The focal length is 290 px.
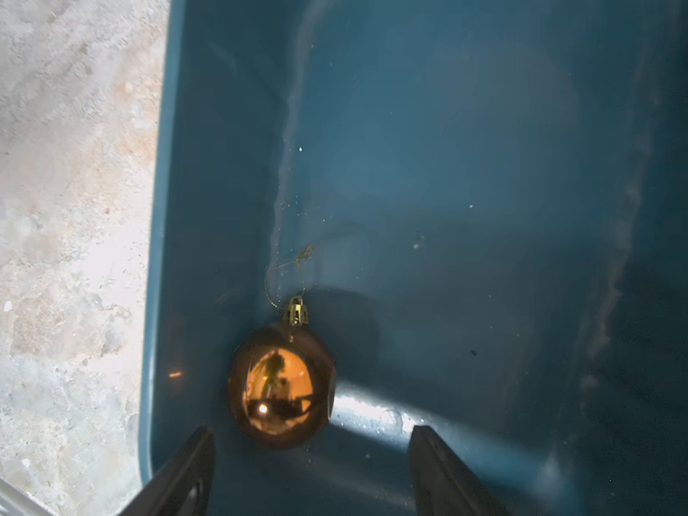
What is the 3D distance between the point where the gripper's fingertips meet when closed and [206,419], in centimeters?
5.5

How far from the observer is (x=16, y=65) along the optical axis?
0.182m

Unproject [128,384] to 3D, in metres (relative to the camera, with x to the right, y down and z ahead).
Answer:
(-0.139, 0.076, 0.167)

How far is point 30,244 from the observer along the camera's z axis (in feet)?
0.595

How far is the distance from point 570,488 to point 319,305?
0.123 meters

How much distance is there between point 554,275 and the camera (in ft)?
0.415

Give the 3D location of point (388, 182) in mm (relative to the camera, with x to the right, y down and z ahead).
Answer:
(19, -32, 139)

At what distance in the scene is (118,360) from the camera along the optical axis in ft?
0.553

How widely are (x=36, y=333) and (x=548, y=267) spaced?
0.312 meters

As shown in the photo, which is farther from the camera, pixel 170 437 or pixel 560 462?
pixel 560 462

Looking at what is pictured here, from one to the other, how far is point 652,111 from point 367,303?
12.3cm

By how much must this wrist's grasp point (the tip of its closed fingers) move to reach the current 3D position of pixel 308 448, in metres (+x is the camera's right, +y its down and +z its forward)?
(-0.008, 0.036, 0.051)

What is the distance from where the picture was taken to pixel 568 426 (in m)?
0.124

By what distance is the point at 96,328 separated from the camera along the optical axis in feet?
0.563

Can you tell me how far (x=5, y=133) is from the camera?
0.606 feet

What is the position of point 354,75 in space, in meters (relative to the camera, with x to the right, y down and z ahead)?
(0.003, -0.078, 0.140)

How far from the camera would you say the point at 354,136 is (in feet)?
0.460

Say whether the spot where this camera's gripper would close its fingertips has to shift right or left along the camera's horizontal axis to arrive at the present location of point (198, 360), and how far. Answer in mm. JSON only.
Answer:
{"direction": "left", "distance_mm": 50}

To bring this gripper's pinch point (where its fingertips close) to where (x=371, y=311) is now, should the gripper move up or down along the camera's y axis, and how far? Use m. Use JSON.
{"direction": "up", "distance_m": 0.031}

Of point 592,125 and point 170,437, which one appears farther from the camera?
point 592,125

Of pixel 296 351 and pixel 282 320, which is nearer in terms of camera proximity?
pixel 296 351

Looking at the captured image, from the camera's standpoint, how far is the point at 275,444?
114mm

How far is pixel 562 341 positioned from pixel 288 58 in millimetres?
164

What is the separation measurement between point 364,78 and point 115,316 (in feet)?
0.639

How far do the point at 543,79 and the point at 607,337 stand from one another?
0.096 m
